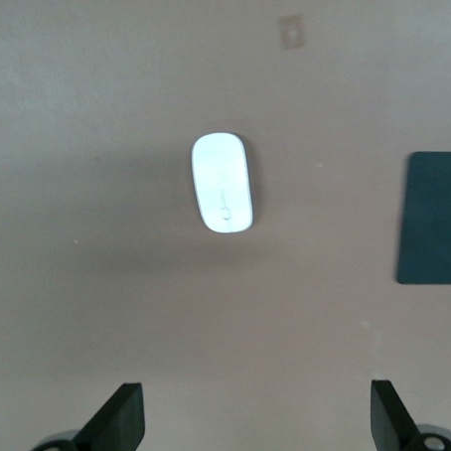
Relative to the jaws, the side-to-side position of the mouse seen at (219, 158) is 6.0 cm left.
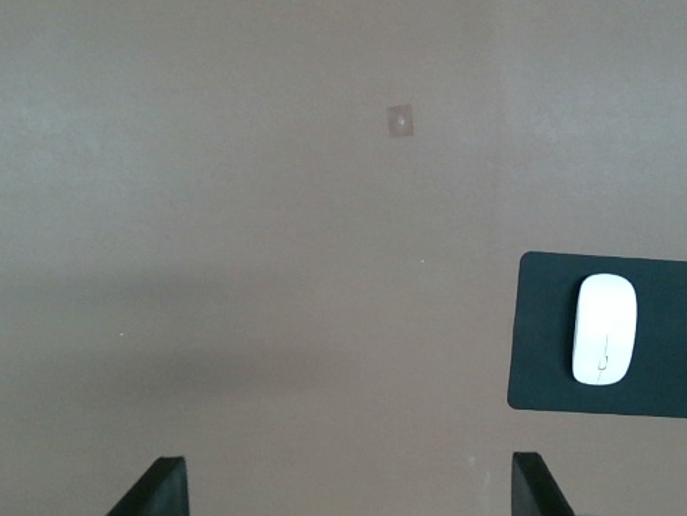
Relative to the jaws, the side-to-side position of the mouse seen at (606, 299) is 22.4 cm right.
